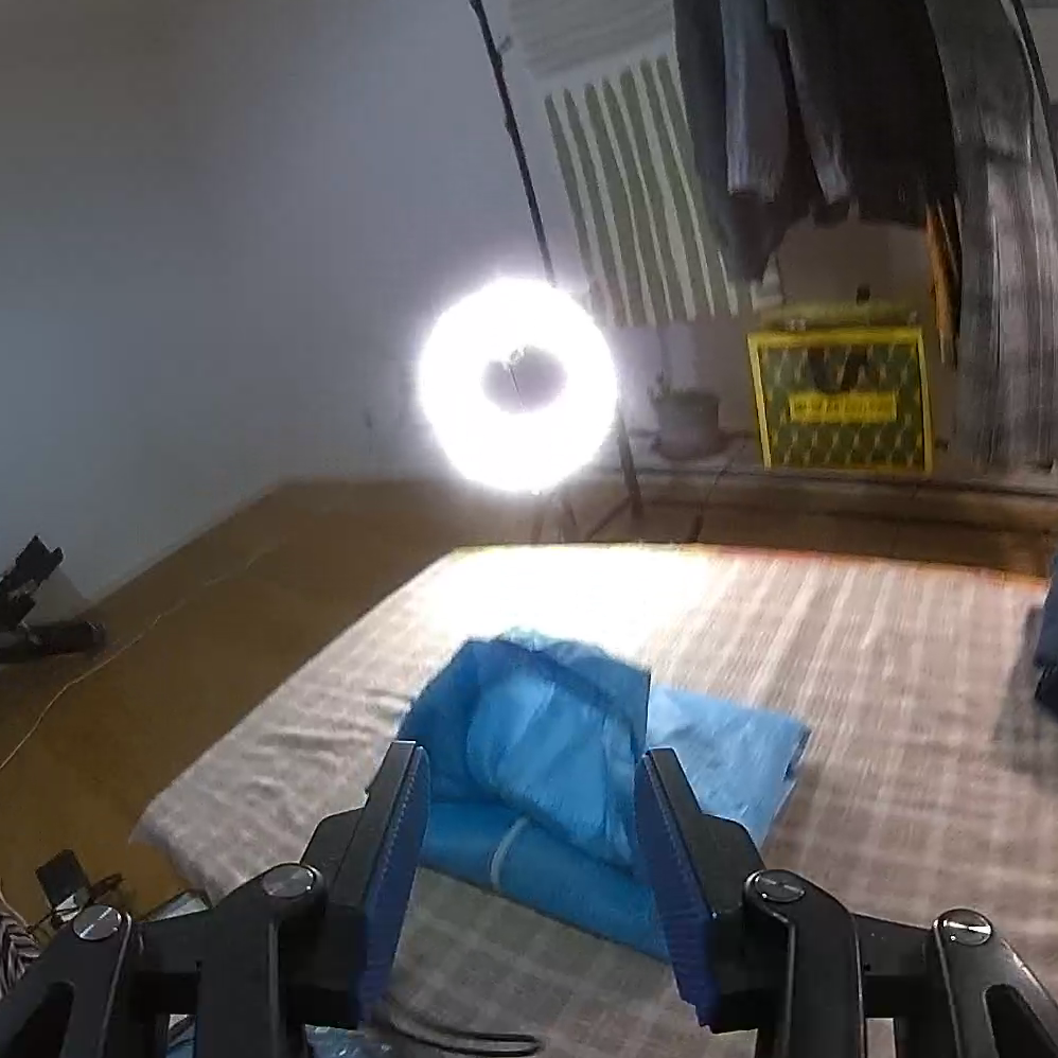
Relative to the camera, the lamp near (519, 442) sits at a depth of 1.005 m.
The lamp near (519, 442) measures 0.297 m across.
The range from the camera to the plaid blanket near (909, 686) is 0.518 m.
